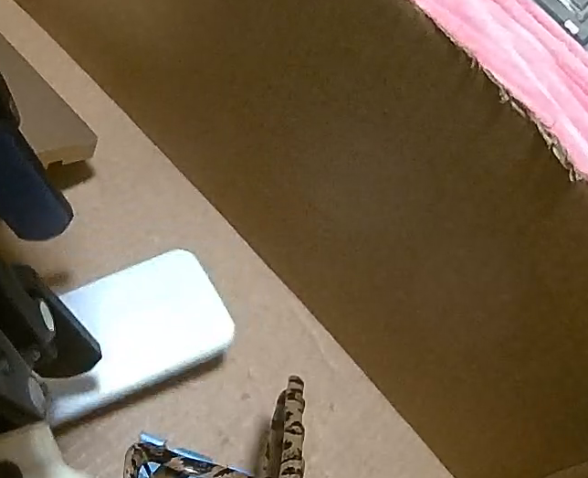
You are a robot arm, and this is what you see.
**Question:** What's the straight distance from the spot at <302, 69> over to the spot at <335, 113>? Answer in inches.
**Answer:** 0.6 in

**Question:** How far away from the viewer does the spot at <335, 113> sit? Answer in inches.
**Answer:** 7.7 in

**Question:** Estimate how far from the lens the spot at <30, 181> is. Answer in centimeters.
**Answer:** 17.9 cm

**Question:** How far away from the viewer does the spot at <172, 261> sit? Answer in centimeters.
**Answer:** 22.6 cm

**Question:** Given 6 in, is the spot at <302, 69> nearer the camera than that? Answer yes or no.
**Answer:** No

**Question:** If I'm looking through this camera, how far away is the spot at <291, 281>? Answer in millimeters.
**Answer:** 253 mm

